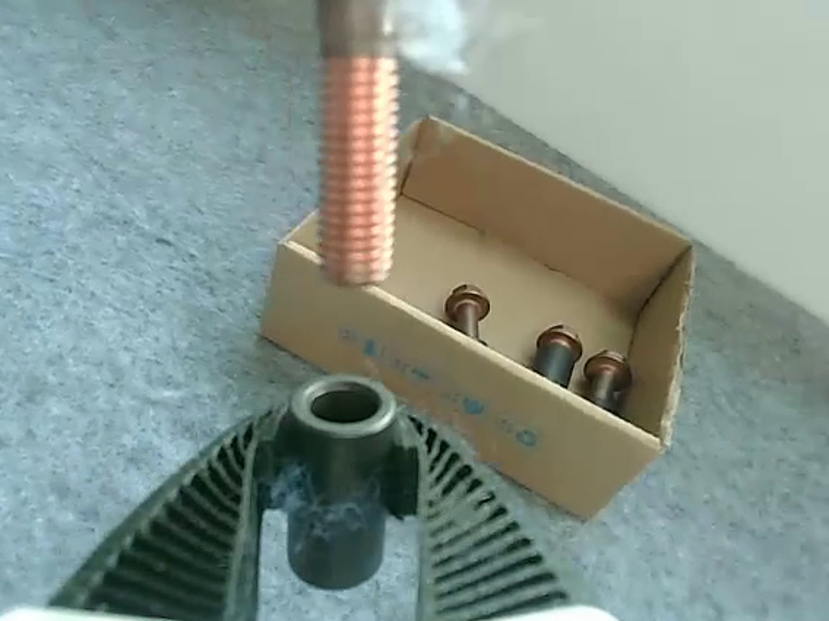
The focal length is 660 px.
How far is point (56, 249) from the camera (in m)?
0.289
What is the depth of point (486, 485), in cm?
10.1
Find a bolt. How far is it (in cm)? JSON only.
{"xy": [557, 355], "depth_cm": 29.1}
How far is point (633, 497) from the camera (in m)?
0.270
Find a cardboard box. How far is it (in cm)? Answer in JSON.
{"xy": [554, 250], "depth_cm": 34.6}
